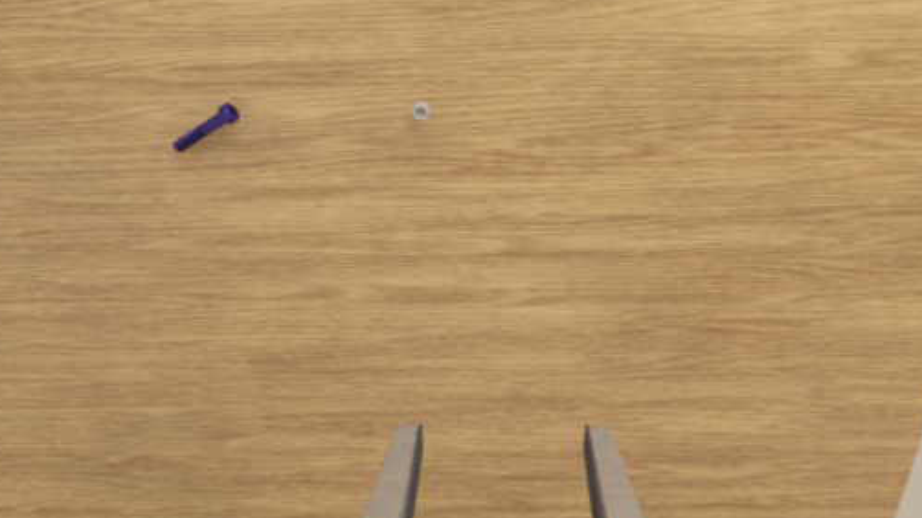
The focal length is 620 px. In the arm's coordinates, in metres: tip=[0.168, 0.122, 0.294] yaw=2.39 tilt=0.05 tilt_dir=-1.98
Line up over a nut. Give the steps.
Nut: pixel (417, 114)
Spot straight below the gripper: (511, 91)
Offset right in the image ≈ -0.058 m
Offset up in the image ≈ -0.014 m
Image right, in the arm's axes = (cos(yaw), sin(yaw)) = (cos(2.39), sin(2.39)) = (-0.731, 0.683)
Image up, in the arm's axes = (-sin(yaw), cos(yaw)) = (-0.683, -0.731)
Move = offset right * image right + offset up * image up = -0.058 * (-0.731, 0.683) + (-0.014) * (-0.683, -0.731) = (0.052, -0.029) m
New position = tip + move = (0.168, 0.122) + (0.052, -0.029) = (0.220, 0.093) m
Distance to move = sqrt(0.052^2 + (-0.029)^2) = 0.060 m
Already lined up (within 0.02 m)? 0.060 >= 0.02, so no
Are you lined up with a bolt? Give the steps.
Bolt: pixel (208, 127)
Spot straight below the gripper: (511, 91)
Offset right in the image ≈ -0.184 m
Offset up in the image ≈ -0.021 m
Image right, in the arm's axes = (cos(yaw), sin(yaw)) = (cos(2.39), sin(2.39)) = (-0.731, 0.683)
Image up, in the arm's axes = (-sin(yaw), cos(yaw)) = (-0.683, -0.731)
Move = offset right * image right + offset up * image up = -0.184 * (-0.731, 0.683) + (-0.021) * (-0.683, -0.731) = (0.149, -0.110) m
New position = tip + move = (0.168, 0.122) + (0.149, -0.110) = (0.317, 0.012) m
Distance to move = sqrt(0.149^2 + (-0.110)^2) = 0.185 m
Lined up (within 0.02 m)? 0.185 >= 0.02, so no
